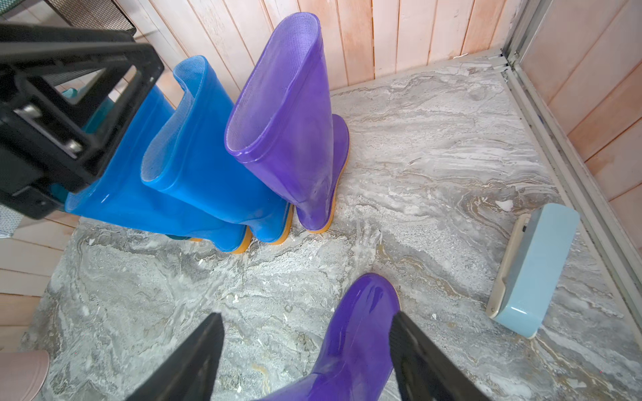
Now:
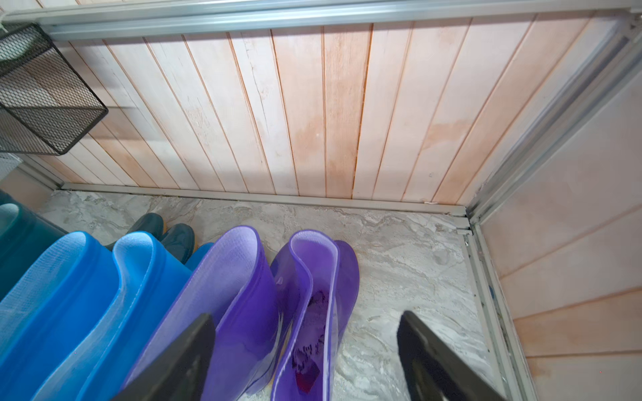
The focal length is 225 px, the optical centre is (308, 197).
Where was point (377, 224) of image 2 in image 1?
[405, 88]
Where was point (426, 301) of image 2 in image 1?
[467, 134]
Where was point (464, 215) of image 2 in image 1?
[500, 54]
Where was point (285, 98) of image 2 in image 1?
out of view
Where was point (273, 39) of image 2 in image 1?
out of view
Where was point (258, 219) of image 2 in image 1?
hidden
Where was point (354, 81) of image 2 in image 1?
out of view
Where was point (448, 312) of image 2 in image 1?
[492, 136]
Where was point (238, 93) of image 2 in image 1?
out of view
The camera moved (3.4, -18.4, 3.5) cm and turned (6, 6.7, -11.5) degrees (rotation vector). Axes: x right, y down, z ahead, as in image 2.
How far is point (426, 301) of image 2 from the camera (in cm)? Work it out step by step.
Match in image 1: (467, 134)
Lens distortion: small, but non-square pixels can throw off triangulation
Depth ≈ 41.0 cm
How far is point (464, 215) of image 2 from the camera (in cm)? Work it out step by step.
Match in image 1: (500, 54)
Lens distortion: small, but non-square pixels can throw off triangulation
Depth ≈ 50.7 cm
